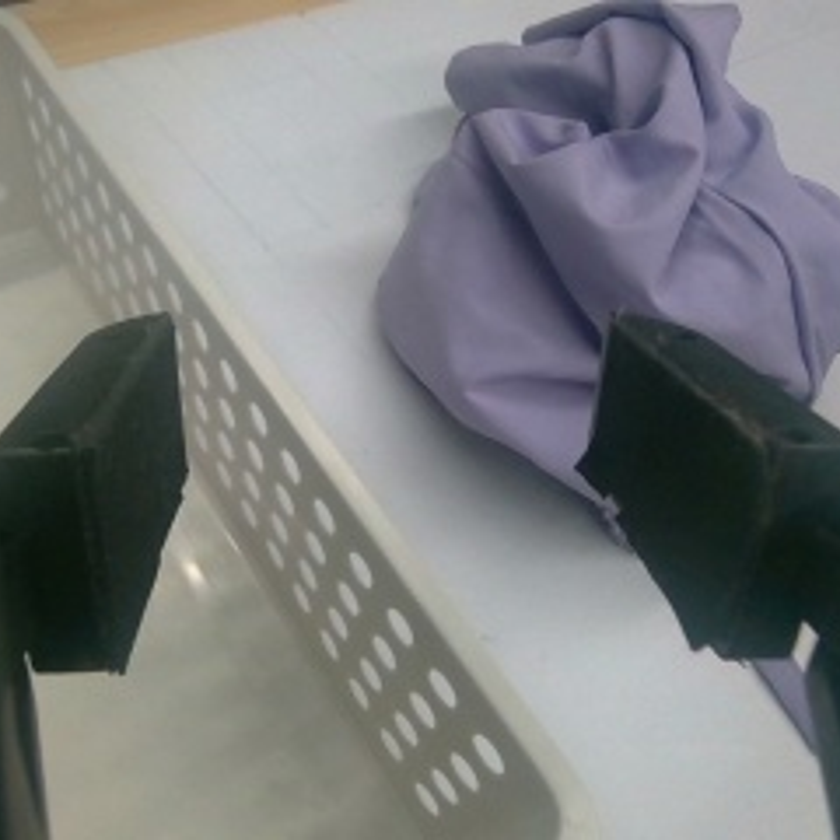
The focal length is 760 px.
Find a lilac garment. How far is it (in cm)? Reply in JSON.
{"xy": [614, 201], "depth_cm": 21.9}
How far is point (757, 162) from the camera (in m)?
0.23
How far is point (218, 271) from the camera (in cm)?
30.5
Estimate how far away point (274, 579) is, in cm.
22.5
